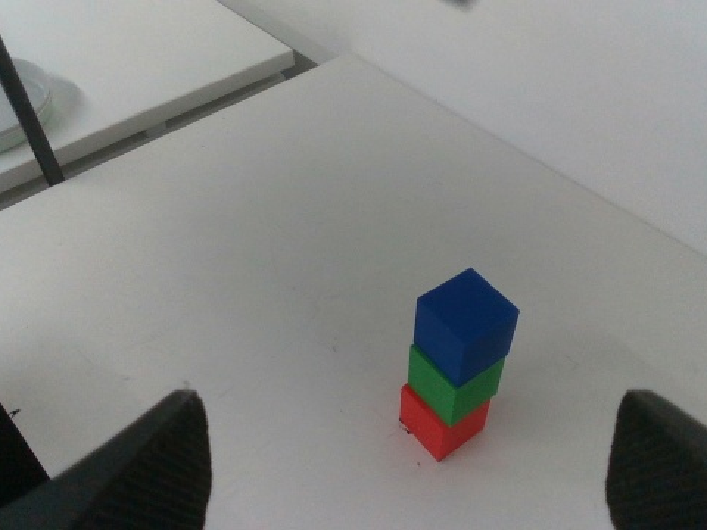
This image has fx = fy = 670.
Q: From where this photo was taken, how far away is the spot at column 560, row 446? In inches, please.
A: 21.2
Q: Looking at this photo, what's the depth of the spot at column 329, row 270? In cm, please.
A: 66.4
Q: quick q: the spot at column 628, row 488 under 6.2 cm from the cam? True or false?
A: False.
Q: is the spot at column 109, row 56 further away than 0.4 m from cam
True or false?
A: True.
